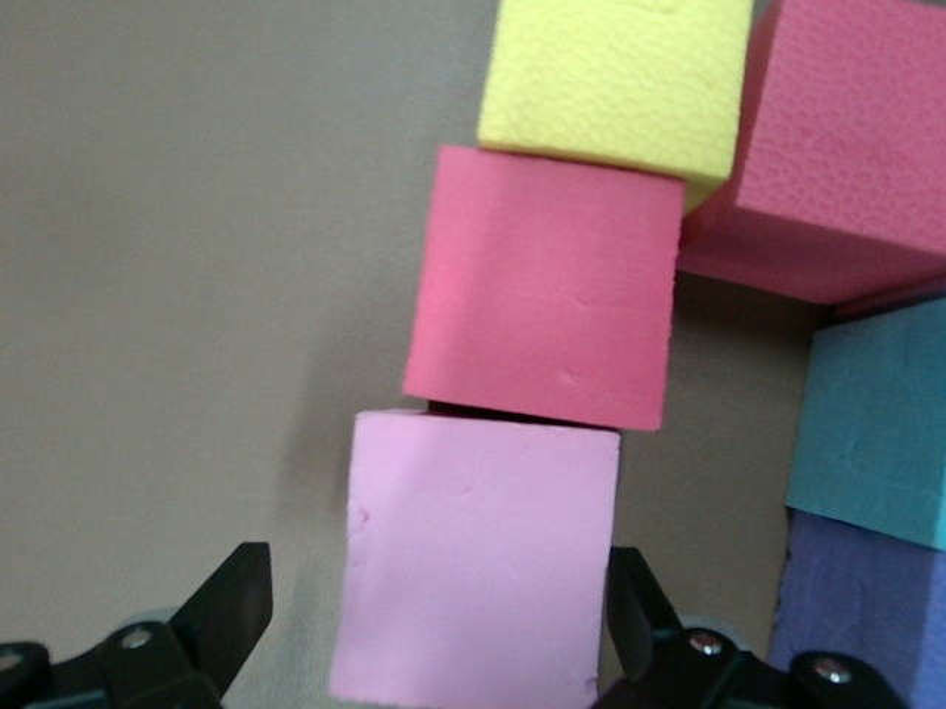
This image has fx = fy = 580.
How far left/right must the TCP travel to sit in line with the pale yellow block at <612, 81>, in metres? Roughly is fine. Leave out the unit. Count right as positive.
+0.04
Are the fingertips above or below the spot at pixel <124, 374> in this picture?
Below.
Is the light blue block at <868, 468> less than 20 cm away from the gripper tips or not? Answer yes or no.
Yes.
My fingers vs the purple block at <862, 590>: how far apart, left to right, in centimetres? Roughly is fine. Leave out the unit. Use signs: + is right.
+11
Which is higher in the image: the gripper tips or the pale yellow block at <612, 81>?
The pale yellow block at <612, 81>.
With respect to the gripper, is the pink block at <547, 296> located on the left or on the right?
right
